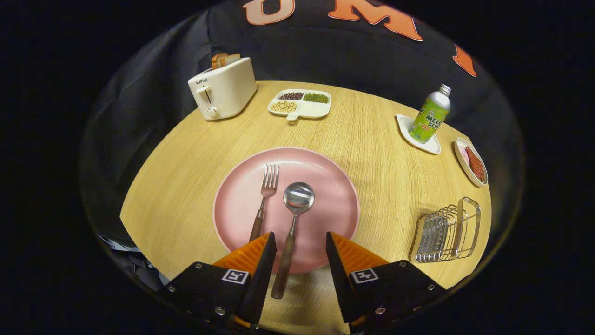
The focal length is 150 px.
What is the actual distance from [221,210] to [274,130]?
9.13 inches

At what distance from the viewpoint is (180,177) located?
27.0 cm

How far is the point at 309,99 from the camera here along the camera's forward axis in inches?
15.58

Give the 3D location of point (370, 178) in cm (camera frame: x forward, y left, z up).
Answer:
(25.7, -12.5, -1.0)

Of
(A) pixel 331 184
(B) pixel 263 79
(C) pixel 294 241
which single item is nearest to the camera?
(C) pixel 294 241

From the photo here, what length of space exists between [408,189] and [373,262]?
0.724ft

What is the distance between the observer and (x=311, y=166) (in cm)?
26.3

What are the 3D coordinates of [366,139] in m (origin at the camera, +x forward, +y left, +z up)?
(0.315, -0.146, 0.088)

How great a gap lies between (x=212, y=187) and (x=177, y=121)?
32.54 inches

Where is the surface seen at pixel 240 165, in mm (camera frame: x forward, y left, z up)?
(241, 102, 15)

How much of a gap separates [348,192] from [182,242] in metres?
0.32

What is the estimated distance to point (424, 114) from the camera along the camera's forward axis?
0.24 metres

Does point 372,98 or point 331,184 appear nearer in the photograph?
point 331,184

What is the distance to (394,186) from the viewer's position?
0.24 metres

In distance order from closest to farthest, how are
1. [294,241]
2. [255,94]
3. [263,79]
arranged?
1. [294,241]
2. [255,94]
3. [263,79]

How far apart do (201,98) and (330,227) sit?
0.43 meters

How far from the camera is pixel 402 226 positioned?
199 mm

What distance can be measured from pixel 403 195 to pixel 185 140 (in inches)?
21.97

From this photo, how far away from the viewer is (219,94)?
0.28 metres

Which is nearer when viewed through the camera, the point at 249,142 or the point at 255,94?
the point at 249,142

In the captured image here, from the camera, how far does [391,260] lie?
169 millimetres

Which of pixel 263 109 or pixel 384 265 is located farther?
pixel 263 109

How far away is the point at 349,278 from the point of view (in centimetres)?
6.7
